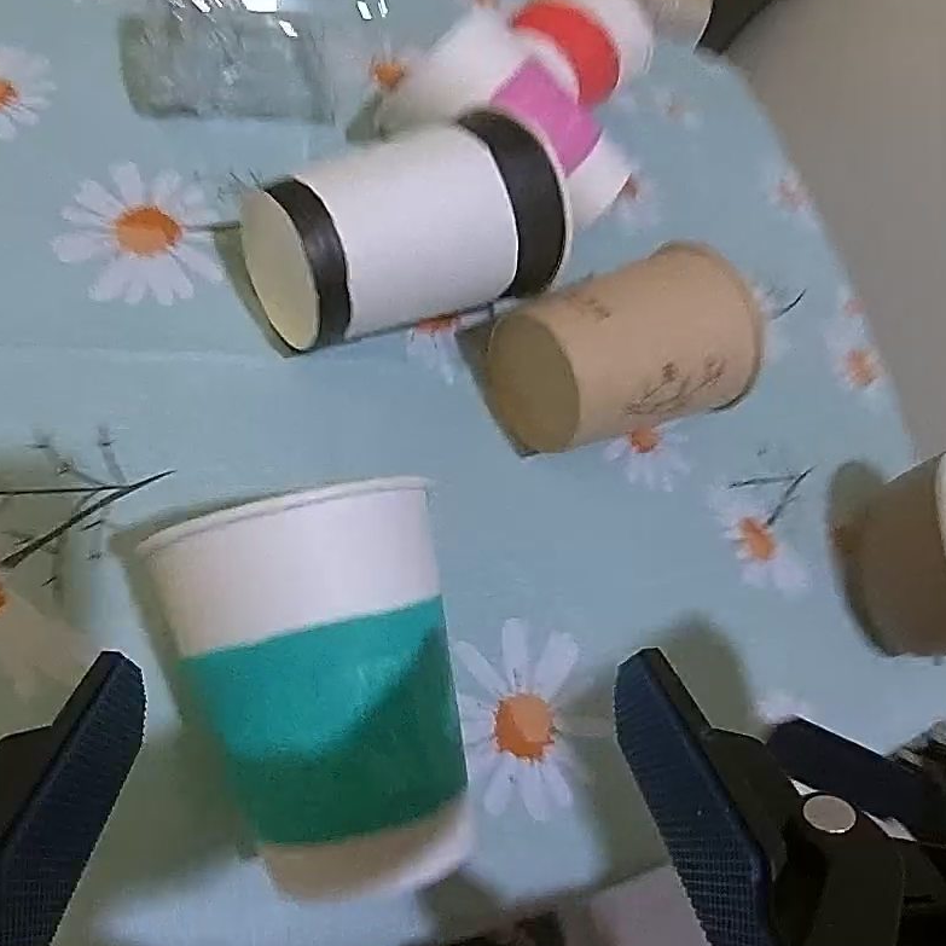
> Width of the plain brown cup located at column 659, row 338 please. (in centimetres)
5.5
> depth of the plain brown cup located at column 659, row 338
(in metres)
0.240
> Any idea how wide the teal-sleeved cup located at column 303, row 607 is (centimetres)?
5.8
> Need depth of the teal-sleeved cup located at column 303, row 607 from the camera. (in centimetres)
15.0
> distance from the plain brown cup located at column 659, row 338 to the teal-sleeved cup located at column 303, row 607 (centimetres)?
15.9
